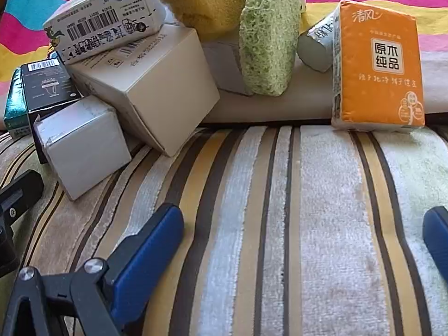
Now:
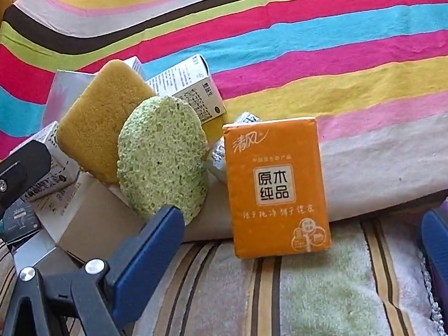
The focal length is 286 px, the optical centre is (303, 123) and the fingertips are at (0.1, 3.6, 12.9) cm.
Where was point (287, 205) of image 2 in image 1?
[397, 76]
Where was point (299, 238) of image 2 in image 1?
[404, 108]
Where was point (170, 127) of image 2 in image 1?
out of view
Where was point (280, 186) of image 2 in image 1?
[392, 58]
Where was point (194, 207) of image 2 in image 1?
[285, 80]
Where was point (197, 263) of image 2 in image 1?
[284, 138]
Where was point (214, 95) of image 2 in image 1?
out of view
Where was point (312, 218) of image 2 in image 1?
[415, 93]
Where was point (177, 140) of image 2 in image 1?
[289, 7]
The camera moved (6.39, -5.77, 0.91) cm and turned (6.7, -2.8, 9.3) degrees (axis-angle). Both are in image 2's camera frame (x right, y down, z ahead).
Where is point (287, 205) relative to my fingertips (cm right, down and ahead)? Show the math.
Same point in image 1: (397, 76)
Lens distortion: small
Without the rotation = (397, 76) rotated by (-6.7, 2.8, -9.3) degrees = (405, 94)
Shift in x = 405 - 287 = 118 px
Pixels from centre = 405 - 303 = 102 px
Depth = (focal length × move right - pixels from centre × move ahead) / shift = (286 × 6.39 - 102 × 0.91) / 118 = (1827.54 - 92.82) / 118 = 1734.72 / 118 = 14.7 cm
Right of the camera = (x - centre x) × depth / focal length = (287 - 303) × 14.7 / 286 = -0.8 cm
Down from the camera = (y - centre y) × depth / focal length = (205 - 123) × 14.7 / 286 = 4.2 cm
Offset = (right, down, depth) - fingertips = (-0.8, 4.2, 14.7) - (0.1, 3.6, 12.9) = (-0.9, 0.6, 1.8) cm
Between the fingers? no
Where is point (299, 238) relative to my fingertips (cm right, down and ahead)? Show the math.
Same point in image 1: (404, 108)
Lens distortion: small
Without the rotation = (404, 108) rotated by (-6.7, 2.8, -9.3) degrees = (419, 124)
Shift in x = 419 - 299 = 120 px
Pixels from centre = 419 - 303 = 116 px
Depth = (focal length × move right - pixels from centre × move ahead) / shift = (286 × 6.39 - 116 × 0.91) / 120 = (1827.54 - 105.56) / 120 = 1721.98 / 120 = 14.3 cm
Right of the camera ≈ -0.2 cm
Down from the camera ≈ 6.1 cm
Offset = (right, down, depth) - fingertips = (-0.2, 6.1, 14.3) - (0.1, 3.6, 12.9) = (-0.3, 2.5, 1.4) cm
Between the fingers? no
